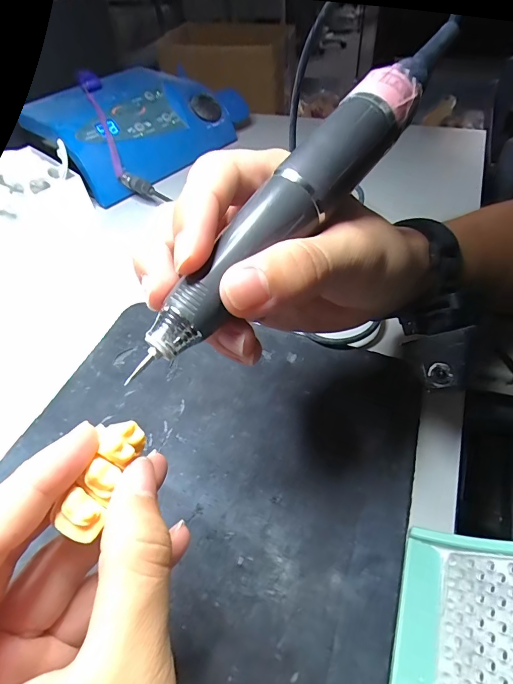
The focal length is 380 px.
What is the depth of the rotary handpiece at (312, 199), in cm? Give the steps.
Endpoints: (460, 22), (127, 382)
True size ≈ 17.9 cm
Size in pixels = √((460 − 127)² + (382 − 22)²) = 490 px
Depth = focal length × true size ÷ size in pixels = 380 × 17.9 ÷ 490 = 13.9 cm
